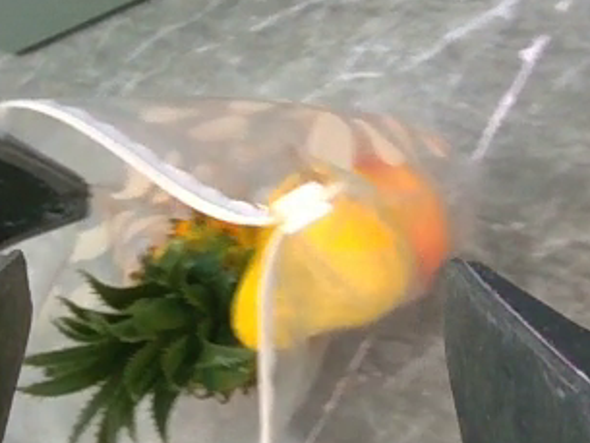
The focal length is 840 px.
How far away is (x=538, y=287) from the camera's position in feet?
1.53

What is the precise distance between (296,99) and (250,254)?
0.612 feet

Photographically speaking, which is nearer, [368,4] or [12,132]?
[12,132]

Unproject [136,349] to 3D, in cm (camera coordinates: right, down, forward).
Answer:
(-6.8, 5.4, 36.1)

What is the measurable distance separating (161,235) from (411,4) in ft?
0.85

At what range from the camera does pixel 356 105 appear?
0.55m

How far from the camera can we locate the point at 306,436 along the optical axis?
1.577 ft

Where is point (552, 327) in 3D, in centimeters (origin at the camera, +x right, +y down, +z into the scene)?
(3.2, 1.3, 10.7)

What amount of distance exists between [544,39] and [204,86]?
0.765 ft

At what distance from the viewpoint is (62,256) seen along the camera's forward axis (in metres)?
0.37

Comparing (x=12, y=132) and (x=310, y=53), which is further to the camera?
(x=310, y=53)

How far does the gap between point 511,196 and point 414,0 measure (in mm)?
158

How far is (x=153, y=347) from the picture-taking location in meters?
0.36

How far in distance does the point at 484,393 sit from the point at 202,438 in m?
0.40

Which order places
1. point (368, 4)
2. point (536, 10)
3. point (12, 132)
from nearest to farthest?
1. point (12, 132)
2. point (536, 10)
3. point (368, 4)

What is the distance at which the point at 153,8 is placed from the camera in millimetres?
641

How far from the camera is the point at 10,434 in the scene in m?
0.55

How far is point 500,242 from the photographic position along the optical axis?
482mm

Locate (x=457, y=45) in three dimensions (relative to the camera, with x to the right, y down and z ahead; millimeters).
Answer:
(104, -113, 537)

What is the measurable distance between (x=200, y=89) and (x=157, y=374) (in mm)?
280

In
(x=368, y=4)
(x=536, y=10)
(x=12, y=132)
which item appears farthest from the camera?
(x=368, y=4)

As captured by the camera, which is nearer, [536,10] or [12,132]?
[12,132]

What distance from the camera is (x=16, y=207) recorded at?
28.7 centimetres
